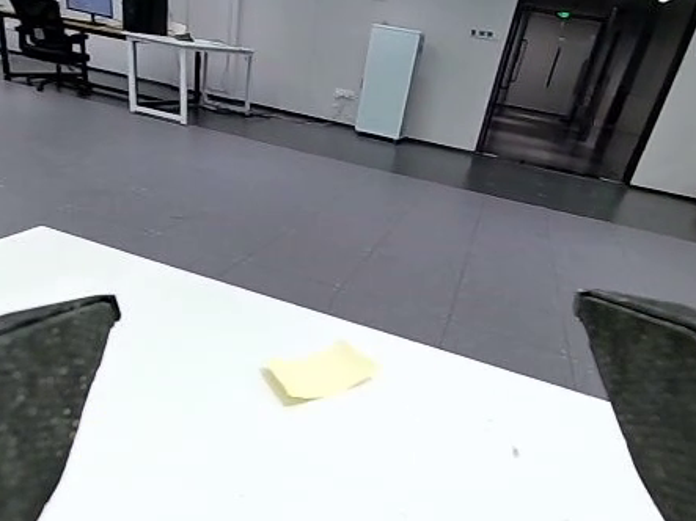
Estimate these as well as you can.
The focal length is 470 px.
Work out how far the spot at pixel 657,330 is from the camera's viewpoint. Roughly is fine.
About 71 mm
Report the depth value at the yellow note @ 321,371. Roughly is fine.
About 406 mm
Determine whether the spot at pixel 695,331 or the spot at pixel 234,507 is closer to the camera.
The spot at pixel 695,331
So which is further, the spot at pixel 256,512 or the spot at pixel 315,452?
The spot at pixel 315,452
depth from camera for the spot at pixel 252,335
Roughly is fine.
About 452 mm
From where this photo was taken, how far away is the spot at pixel 560,509? Roughly is fine.
About 304 mm
From the spot at pixel 560,509, how far is the yellow note @ 321,371? Roughly is fine.
About 208 mm
